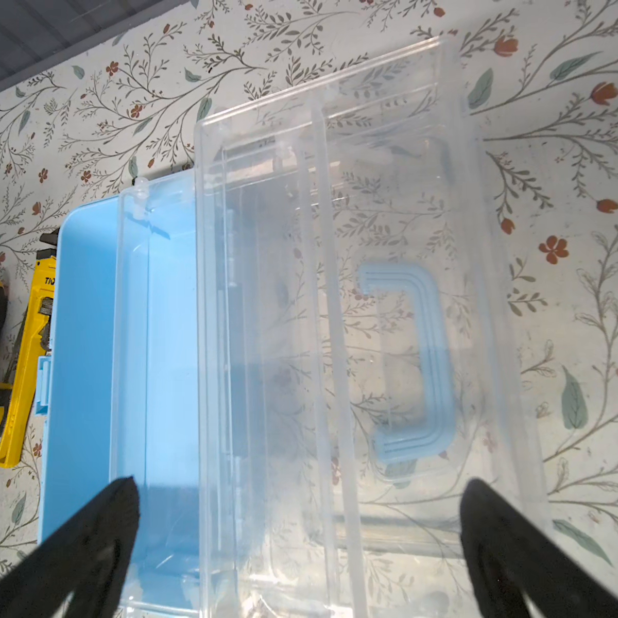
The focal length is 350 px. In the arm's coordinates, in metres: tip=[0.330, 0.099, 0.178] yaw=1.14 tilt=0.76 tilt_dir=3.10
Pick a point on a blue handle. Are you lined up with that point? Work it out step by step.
Blue handle: pixel (425, 439)
Spot straight below the gripper: (375, 428)
Offset right in the picture ≈ 0.033 m
Offset up in the picture ≈ -0.006 m
Picture right, in the arm's axes = (cos(yaw), sin(yaw)) = (cos(1.14), sin(1.14)) = (0.418, 0.909)
Picture up, in the arm's axes = (-sin(yaw), cos(yaw)) = (-0.909, 0.418)
Move = offset right × picture right + offset up × picture up = 0.033 × (0.418, 0.909) + (-0.006) × (-0.909, 0.418) = (0.019, 0.027) m
Target = tip + move = (0.330, 0.099) + (0.019, 0.027) = (0.349, 0.126) m
Length of the move = √(0.019² + 0.027²) = 0.033 m
Lined up (within 0.02 m)? 0.033 ≥ 0.02, so no
